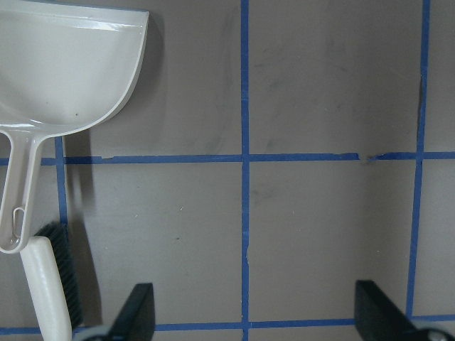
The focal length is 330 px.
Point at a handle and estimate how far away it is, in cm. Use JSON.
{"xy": [25, 143], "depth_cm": 37.6}
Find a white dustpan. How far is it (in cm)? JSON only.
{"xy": [72, 58], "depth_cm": 41.9}
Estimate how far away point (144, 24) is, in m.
0.41
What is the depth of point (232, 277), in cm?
46.4
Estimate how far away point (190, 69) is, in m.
0.43
